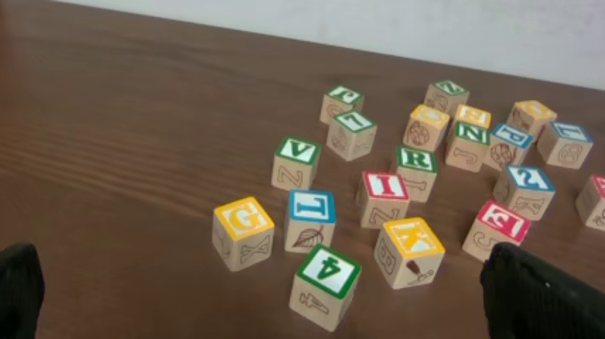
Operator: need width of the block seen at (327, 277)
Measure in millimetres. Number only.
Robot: 34
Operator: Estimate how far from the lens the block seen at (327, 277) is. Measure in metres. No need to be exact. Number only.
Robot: 0.26
